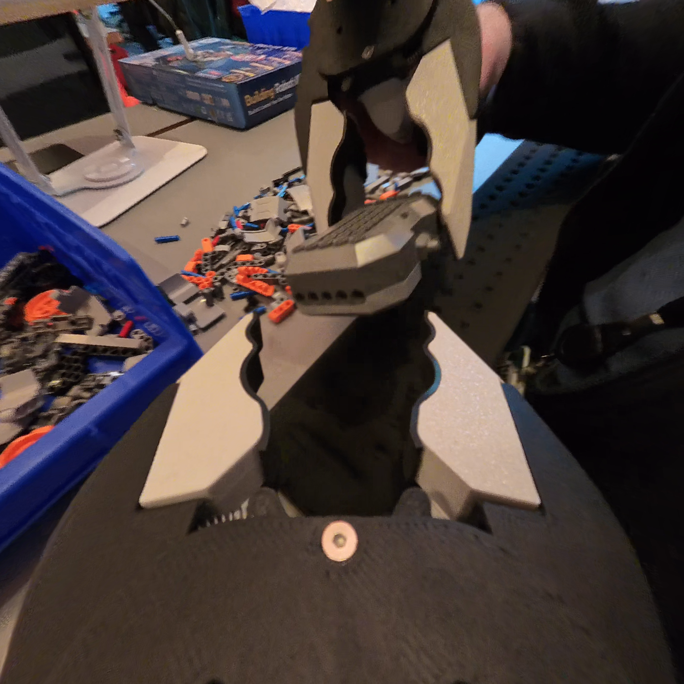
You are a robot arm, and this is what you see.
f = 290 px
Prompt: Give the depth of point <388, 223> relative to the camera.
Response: Maybe 13.3 centimetres.

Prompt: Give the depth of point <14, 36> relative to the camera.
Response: Maybe 87.7 centimetres.

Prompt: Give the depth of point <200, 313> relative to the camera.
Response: Maybe 24.5 centimetres.

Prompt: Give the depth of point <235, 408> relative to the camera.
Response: Maybe 8.0 centimetres.

